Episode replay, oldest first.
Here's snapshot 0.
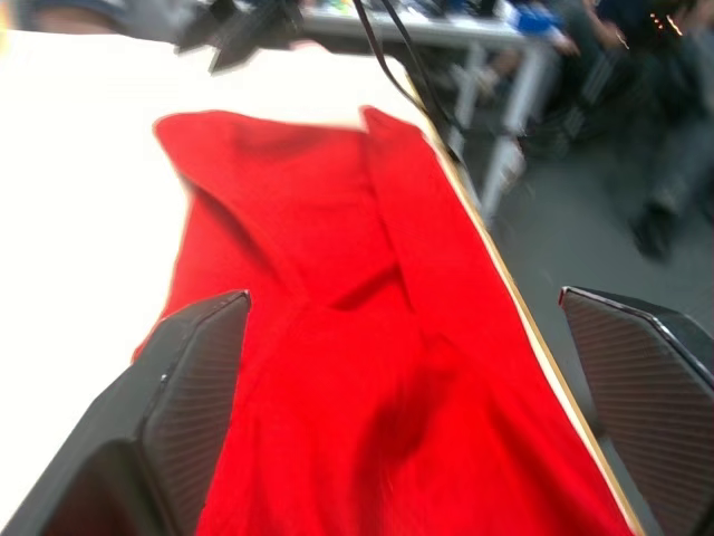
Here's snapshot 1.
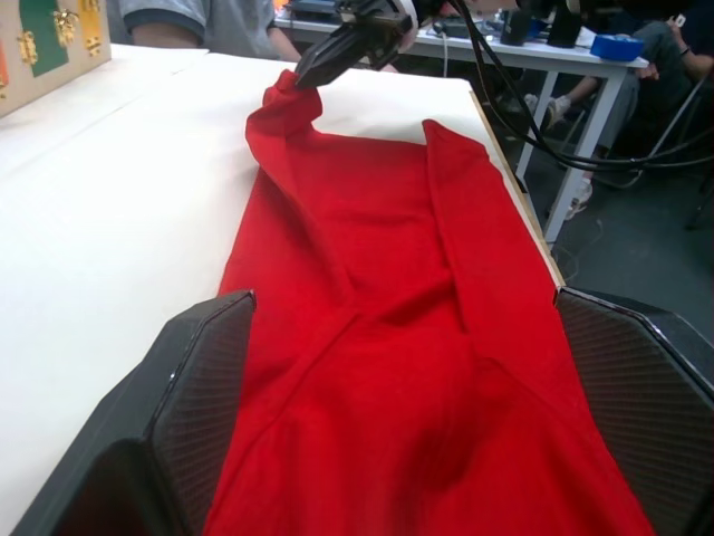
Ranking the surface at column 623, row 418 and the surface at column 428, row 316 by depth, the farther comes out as the surface at column 428, row 316.
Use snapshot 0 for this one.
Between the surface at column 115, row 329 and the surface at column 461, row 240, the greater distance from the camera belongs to the surface at column 461, row 240.
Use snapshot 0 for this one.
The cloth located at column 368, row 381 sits 18.7 cm from the camera.
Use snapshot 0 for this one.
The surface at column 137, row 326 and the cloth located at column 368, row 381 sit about 11.6 cm from each other.
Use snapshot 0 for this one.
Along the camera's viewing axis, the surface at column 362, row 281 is 24.4 cm out.
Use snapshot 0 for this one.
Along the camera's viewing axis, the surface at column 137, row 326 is 21.2 cm out.
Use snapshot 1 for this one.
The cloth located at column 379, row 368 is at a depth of 18.4 cm.
